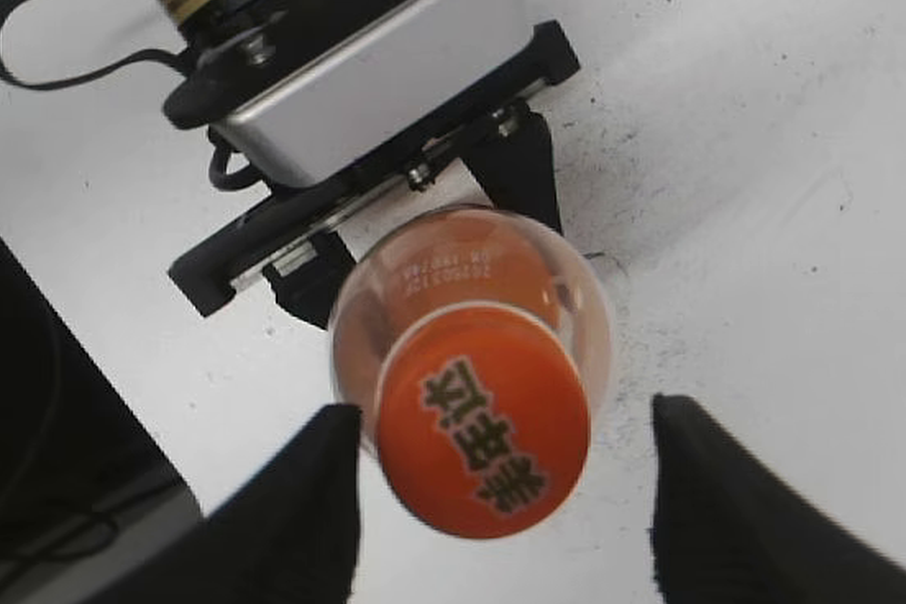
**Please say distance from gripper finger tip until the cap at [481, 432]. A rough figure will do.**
0.02 metres.

